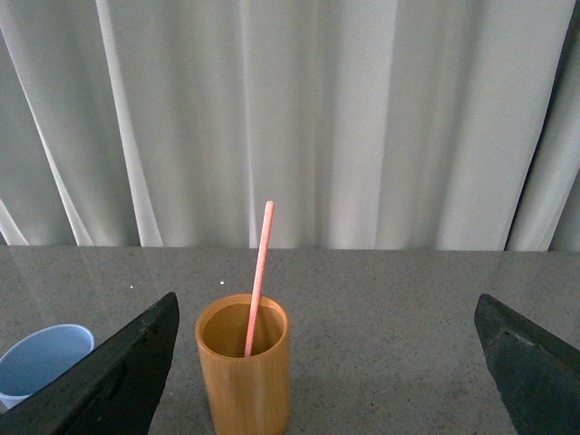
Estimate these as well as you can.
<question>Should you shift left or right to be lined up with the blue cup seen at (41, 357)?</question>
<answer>Left.</answer>
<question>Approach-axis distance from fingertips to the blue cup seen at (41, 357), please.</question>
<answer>152 millimeters.</answer>
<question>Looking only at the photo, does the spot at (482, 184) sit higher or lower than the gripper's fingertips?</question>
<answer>Higher.</answer>
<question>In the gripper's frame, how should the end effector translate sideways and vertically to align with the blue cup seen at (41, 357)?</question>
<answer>Left by 244 millimeters, down by 210 millimeters.</answer>
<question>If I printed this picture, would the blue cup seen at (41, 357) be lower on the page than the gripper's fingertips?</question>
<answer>Yes.</answer>
